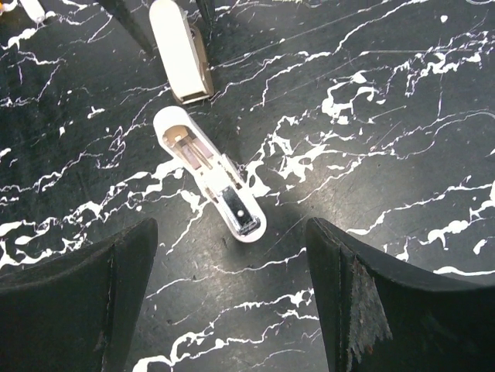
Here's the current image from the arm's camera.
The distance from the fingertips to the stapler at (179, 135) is 2.5 in.
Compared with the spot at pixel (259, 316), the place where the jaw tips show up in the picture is higher.
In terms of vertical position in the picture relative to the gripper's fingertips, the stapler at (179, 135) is further up.
